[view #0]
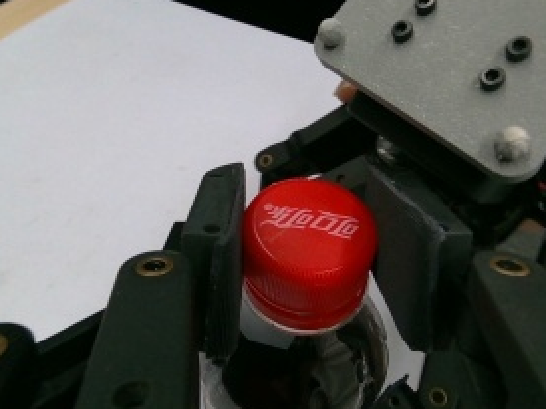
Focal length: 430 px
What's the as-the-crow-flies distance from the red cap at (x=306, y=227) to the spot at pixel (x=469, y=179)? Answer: Roughly 0.043m
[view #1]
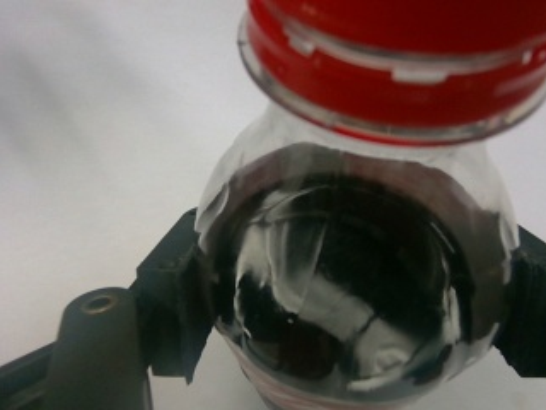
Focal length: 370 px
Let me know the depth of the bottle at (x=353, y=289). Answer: Roughly 0.068m
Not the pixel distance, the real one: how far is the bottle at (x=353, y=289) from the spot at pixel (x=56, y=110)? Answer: Roughly 0.292m
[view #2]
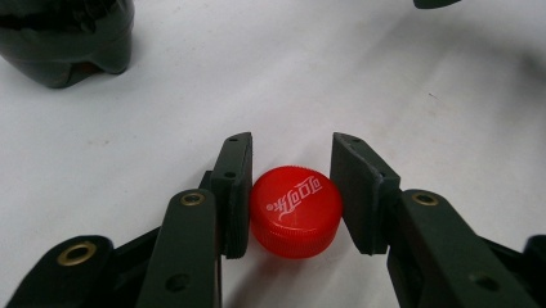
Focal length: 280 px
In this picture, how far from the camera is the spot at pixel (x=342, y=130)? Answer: Roughly 0.141m
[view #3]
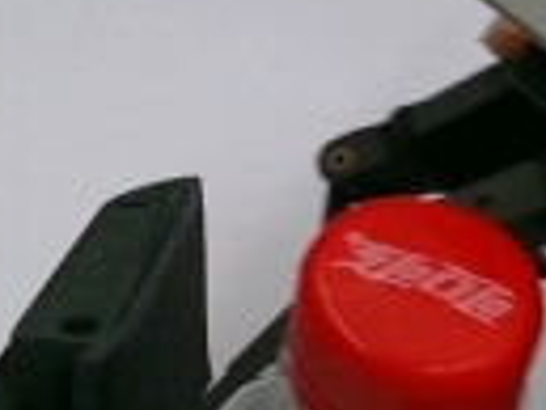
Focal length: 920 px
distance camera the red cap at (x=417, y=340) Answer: Roughly 0.105m
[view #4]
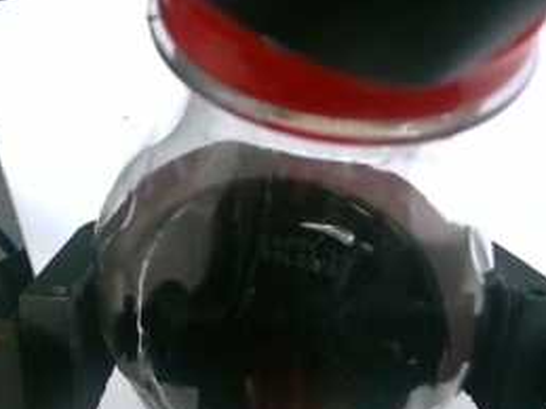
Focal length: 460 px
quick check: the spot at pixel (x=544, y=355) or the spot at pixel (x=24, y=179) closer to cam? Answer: The spot at pixel (x=544, y=355)
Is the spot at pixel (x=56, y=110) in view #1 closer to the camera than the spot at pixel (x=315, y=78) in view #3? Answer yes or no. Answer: Yes
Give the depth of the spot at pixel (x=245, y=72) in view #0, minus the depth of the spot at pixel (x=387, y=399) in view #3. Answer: 0.355m
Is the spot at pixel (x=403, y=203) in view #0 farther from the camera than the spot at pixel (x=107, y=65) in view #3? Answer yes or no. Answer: No
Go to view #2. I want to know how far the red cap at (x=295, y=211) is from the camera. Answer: Roughly 0.080m
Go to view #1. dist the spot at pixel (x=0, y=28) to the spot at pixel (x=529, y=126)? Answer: Roughly 0.458m
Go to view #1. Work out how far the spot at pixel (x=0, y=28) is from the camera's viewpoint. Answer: Roughly 0.357m
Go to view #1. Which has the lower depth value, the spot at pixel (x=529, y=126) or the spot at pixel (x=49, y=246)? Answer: The spot at pixel (x=49, y=246)
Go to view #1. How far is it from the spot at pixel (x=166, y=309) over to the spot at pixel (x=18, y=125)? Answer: Roughly 0.269m
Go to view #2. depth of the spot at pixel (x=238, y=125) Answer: Roughly 0.133m
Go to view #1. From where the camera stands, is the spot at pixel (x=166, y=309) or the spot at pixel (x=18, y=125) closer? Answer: The spot at pixel (x=166, y=309)
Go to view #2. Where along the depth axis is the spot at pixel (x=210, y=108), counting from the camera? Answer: Roughly 0.136m
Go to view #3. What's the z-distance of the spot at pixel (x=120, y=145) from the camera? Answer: Roughly 0.396m
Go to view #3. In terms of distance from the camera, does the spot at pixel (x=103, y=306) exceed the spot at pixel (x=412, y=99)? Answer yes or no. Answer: No
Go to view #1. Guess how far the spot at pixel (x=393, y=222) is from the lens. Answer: Roughly 0.067m
